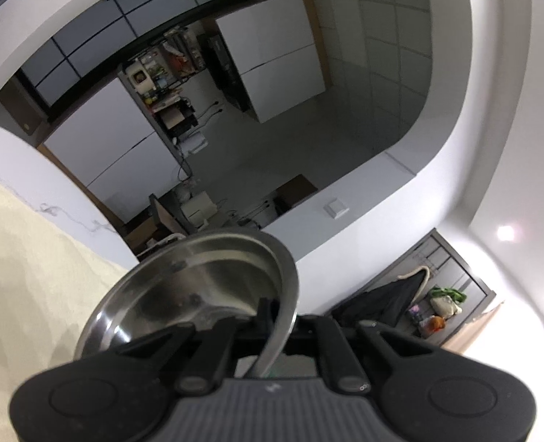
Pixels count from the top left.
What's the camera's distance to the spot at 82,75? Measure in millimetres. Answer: Roughly 1428 mm.
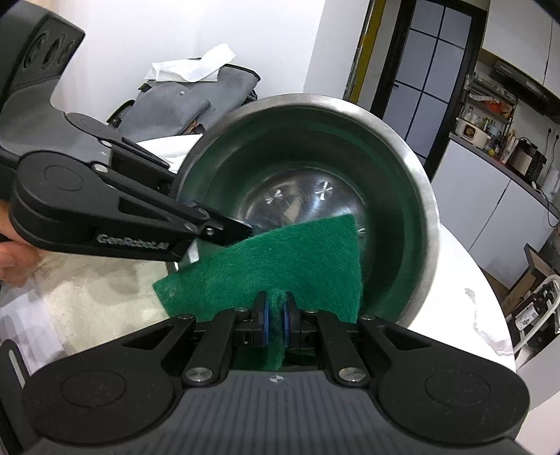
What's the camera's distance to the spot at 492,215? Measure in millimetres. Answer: Roughly 1239 mm.
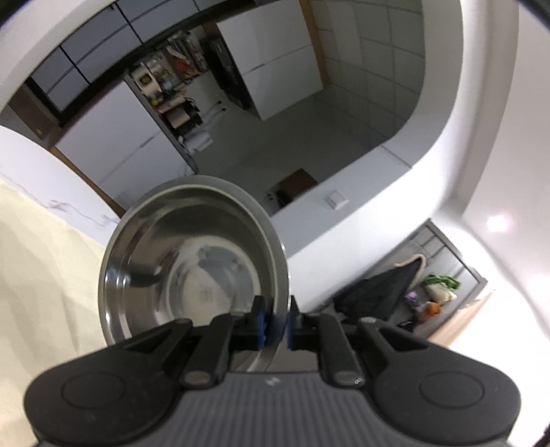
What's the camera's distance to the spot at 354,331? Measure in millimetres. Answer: Roughly 89 mm.
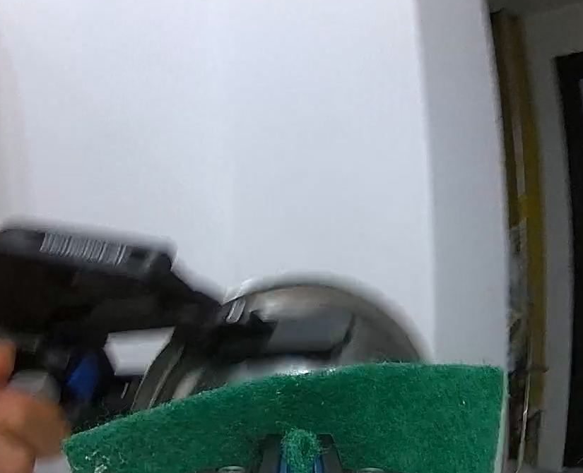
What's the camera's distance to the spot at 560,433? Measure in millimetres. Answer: Roughly 2025 mm.
